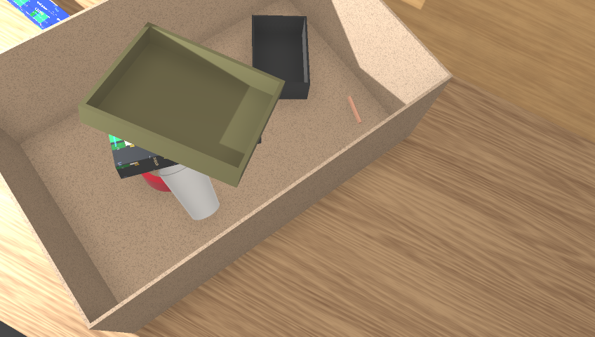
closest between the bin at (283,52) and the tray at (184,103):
the tray
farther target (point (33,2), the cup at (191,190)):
point (33,2)
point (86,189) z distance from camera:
32.7 inches
